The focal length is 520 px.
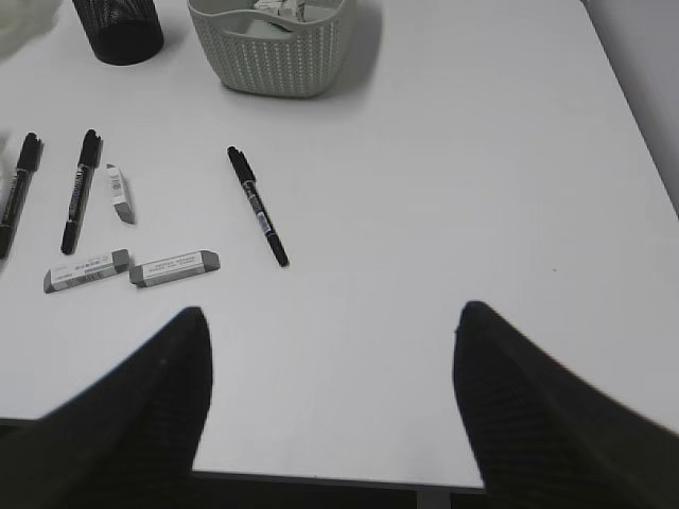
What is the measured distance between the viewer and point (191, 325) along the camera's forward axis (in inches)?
4.13

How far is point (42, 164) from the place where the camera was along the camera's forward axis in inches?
18.70

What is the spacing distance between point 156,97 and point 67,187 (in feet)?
0.438

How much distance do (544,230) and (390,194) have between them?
0.423 feet

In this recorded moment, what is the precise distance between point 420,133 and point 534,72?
15.7 centimetres

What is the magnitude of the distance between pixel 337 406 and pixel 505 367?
0.265m

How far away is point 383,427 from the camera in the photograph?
332 millimetres

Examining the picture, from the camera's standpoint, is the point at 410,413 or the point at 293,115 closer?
the point at 410,413

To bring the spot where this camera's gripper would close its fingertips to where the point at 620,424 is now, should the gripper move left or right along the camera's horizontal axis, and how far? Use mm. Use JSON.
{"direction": "right", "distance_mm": 40}

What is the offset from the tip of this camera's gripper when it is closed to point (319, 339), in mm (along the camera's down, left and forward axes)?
(50, 14, 247)

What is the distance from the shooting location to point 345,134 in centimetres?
49.8

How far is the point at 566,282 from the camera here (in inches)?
15.60

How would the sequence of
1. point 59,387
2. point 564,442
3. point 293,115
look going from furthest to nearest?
point 293,115 > point 59,387 > point 564,442

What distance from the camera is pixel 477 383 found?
0.347 feet

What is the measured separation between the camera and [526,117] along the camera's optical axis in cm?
51.0

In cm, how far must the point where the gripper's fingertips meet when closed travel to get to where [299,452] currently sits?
23.1

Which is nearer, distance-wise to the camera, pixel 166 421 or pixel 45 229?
pixel 166 421

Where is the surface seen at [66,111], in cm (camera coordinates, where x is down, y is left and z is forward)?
(-12.1, 27.2, 51.9)

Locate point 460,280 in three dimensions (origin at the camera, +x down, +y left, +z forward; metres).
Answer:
(0.035, -0.091, 0.397)

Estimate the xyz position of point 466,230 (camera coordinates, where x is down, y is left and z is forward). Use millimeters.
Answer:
(-3, -102, 426)

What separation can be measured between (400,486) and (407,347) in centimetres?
8.8

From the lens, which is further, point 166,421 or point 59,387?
point 59,387

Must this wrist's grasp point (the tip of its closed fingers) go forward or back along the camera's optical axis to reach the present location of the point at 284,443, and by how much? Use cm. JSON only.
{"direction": "forward", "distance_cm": 20.5}

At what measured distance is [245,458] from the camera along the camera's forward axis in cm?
32.2

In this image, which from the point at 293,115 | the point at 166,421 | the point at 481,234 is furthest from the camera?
the point at 293,115

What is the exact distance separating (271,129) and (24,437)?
17.79 inches

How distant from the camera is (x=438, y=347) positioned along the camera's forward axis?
0.364 meters
